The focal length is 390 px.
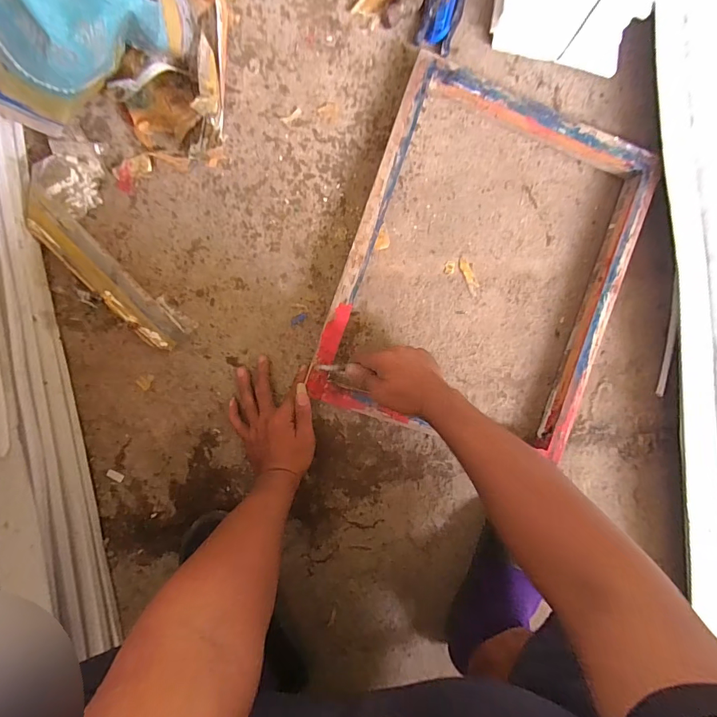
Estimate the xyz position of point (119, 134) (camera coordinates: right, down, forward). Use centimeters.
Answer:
(-31.1, -29.2, 51.2)

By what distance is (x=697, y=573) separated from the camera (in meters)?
0.628

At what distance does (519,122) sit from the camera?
1.849 ft

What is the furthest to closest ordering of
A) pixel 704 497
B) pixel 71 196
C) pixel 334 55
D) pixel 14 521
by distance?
pixel 704 497, pixel 334 55, pixel 71 196, pixel 14 521

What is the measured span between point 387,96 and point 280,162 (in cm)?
18.2

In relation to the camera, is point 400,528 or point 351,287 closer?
point 351,287

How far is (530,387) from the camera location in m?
0.617

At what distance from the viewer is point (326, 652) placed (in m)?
0.554

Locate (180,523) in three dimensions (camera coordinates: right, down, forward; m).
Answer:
(-0.251, 0.232, 0.554)

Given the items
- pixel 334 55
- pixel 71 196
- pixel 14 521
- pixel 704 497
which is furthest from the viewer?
pixel 704 497

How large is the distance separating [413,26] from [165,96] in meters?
0.354

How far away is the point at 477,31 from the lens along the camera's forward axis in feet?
1.881

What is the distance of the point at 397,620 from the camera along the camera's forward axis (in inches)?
23.33

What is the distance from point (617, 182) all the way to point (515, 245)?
0.611 ft

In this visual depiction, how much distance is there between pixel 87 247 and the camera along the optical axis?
49.5 cm

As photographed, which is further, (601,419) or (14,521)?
(601,419)

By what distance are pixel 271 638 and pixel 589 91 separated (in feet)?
3.022

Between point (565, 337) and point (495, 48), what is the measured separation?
439 mm

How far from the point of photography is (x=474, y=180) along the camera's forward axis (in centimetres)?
59.1

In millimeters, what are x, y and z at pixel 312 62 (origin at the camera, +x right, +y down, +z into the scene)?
(-64, -411, 547)

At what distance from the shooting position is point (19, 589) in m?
0.437

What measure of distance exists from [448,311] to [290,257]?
247mm

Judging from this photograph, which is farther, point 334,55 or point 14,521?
point 334,55
